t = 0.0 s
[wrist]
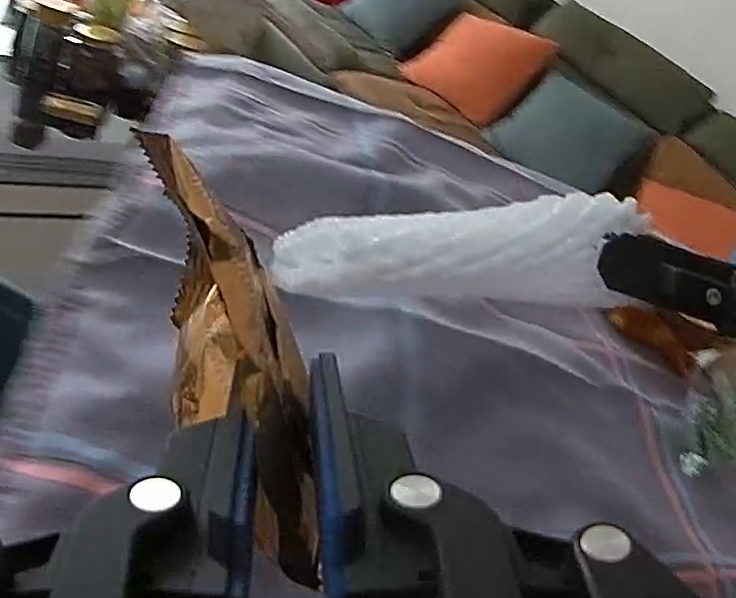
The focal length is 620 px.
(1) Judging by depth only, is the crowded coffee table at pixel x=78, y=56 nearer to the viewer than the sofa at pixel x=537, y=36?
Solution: Yes
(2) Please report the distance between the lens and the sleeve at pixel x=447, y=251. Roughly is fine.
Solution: The camera sees the sleeve at pixel x=447, y=251 at a depth of 19 cm.
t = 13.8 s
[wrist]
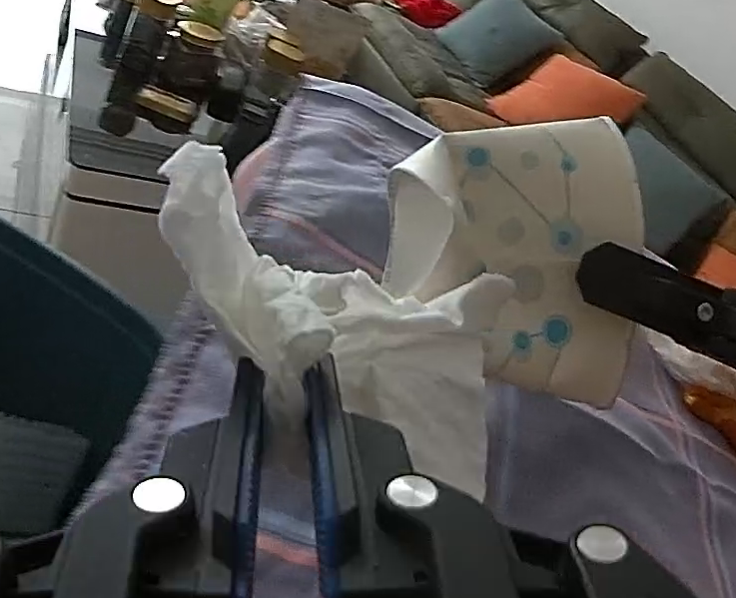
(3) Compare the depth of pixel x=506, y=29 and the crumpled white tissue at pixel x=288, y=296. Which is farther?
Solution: Of pixel x=506, y=29 and the crumpled white tissue at pixel x=288, y=296, the more distant from the viewpoint is pixel x=506, y=29.
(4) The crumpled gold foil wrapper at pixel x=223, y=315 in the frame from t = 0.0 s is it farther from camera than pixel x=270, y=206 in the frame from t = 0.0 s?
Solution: No
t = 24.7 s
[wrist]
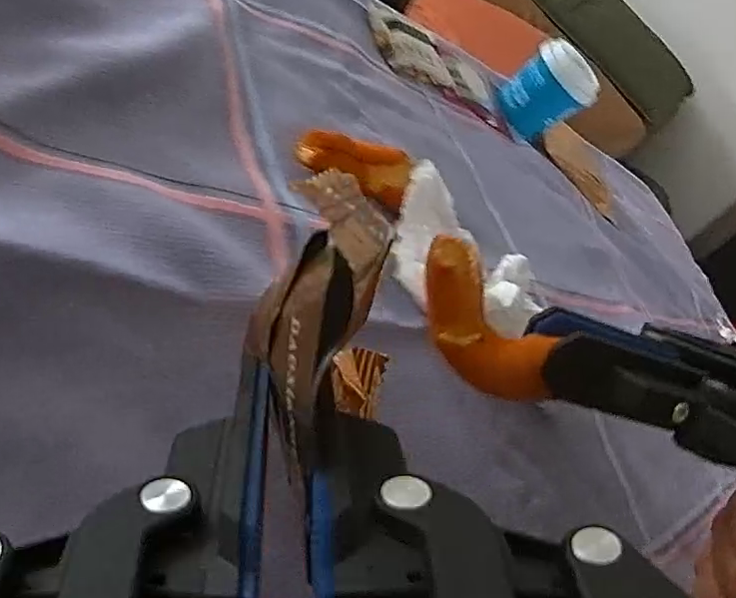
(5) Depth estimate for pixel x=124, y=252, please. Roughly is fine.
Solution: The z-distance from the camera to pixel x=124, y=252 is 14 cm.
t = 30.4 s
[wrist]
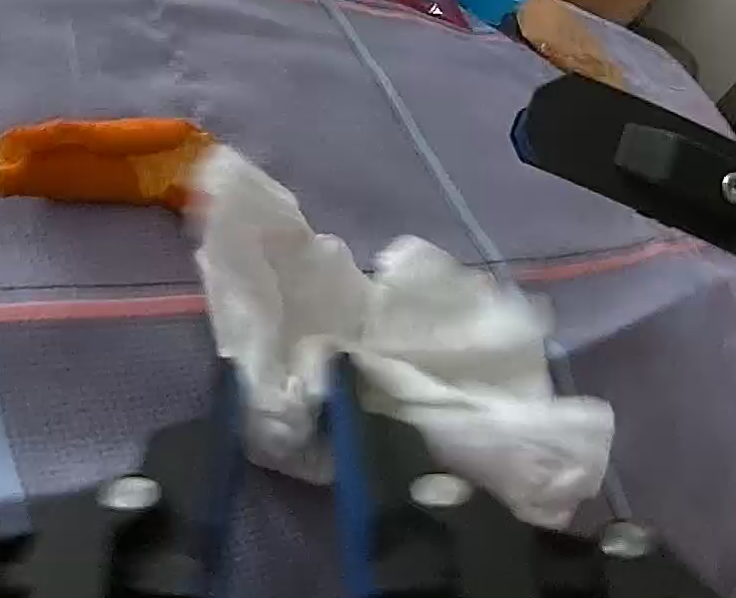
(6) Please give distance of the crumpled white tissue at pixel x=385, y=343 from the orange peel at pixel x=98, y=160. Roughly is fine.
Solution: distance from the crumpled white tissue at pixel x=385, y=343 to the orange peel at pixel x=98, y=160 is roughly 8 cm
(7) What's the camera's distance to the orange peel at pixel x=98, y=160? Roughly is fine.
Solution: The distance between the lens and the orange peel at pixel x=98, y=160 is 12 cm.
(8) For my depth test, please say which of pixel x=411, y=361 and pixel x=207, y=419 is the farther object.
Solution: Of the pair pixel x=411, y=361 and pixel x=207, y=419, the one farther out is pixel x=411, y=361.
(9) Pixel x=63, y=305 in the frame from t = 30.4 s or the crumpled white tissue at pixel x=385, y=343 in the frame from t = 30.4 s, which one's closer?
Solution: Measured from the camera, the closer of the crumpled white tissue at pixel x=385, y=343 in the frame from t = 30.4 s and pixel x=63, y=305 in the frame from t = 30.4 s is pixel x=63, y=305 in the frame from t = 30.4 s.
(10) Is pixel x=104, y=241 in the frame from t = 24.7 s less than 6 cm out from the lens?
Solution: No
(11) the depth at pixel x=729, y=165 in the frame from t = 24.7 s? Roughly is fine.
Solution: The range from the camera to pixel x=729, y=165 in the frame from t = 24.7 s is 148 cm.
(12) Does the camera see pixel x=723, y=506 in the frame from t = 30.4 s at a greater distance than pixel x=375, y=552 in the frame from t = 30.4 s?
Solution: Yes
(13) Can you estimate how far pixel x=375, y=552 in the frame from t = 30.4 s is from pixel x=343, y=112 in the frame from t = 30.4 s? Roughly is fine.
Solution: A string stretched from pixel x=343, y=112 in the frame from t = 30.4 s to pixel x=375, y=552 in the frame from t = 30.4 s would measure 15 cm.
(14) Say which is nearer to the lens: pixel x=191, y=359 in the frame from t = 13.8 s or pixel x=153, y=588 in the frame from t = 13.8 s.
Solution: Of pixel x=191, y=359 in the frame from t = 13.8 s and pixel x=153, y=588 in the frame from t = 13.8 s, the camera is closer to pixel x=153, y=588 in the frame from t = 13.8 s.
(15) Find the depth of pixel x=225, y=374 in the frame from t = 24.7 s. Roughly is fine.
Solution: The distance from the camera to pixel x=225, y=374 in the frame from t = 24.7 s is 14 cm.
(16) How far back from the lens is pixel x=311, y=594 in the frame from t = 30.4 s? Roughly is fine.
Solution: From the lens, pixel x=311, y=594 in the frame from t = 30.4 s is about 11 cm away.
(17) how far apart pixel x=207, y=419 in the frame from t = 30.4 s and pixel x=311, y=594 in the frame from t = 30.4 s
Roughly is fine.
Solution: The 3D distance between pixel x=207, y=419 in the frame from t = 30.4 s and pixel x=311, y=594 in the frame from t = 30.4 s comes to 4 cm.
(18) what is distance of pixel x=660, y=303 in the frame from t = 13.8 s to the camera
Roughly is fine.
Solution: Pixel x=660, y=303 in the frame from t = 13.8 s has a depth from the camera of 18 cm.
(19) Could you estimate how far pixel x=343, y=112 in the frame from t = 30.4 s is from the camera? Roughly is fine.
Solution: The picture puts pixel x=343, y=112 in the frame from t = 30.4 s at a depth of 19 cm.
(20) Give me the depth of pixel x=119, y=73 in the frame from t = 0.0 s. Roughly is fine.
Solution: The picture puts pixel x=119, y=73 in the frame from t = 0.0 s at a depth of 94 cm.
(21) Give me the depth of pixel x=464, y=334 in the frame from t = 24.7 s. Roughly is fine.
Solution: In camera coordinates, pixel x=464, y=334 in the frame from t = 24.7 s has a depth of 15 cm.
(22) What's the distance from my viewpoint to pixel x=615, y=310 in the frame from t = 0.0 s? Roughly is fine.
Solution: Pixel x=615, y=310 in the frame from t = 0.0 s has a depth from the camera of 39 cm.
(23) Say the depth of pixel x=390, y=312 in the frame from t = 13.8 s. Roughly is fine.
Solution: From where the picture was taken, pixel x=390, y=312 in the frame from t = 13.8 s is about 14 cm away.
